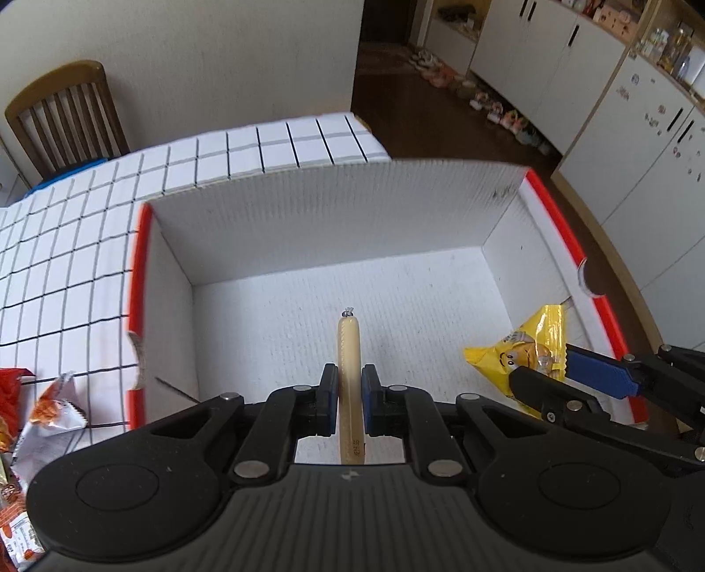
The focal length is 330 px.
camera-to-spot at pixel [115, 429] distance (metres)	0.20
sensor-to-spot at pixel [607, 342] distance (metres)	0.16
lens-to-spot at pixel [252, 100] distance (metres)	0.95
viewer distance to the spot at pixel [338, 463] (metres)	0.21
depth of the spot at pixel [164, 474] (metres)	0.05
